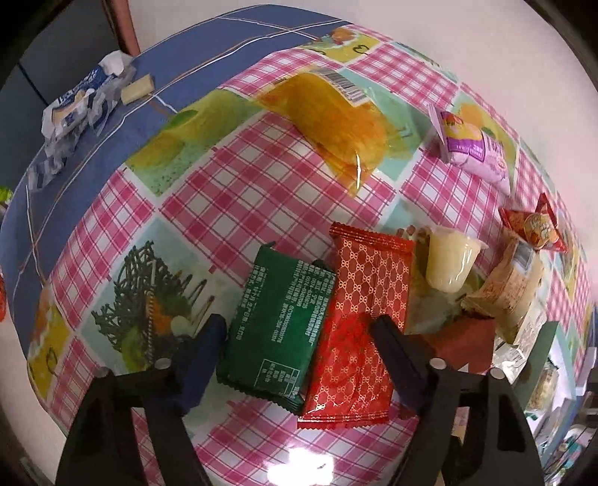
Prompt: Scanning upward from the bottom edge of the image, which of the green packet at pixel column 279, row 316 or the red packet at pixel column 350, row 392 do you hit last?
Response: the green packet

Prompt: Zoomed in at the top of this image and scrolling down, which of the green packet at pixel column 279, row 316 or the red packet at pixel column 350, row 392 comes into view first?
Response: the green packet

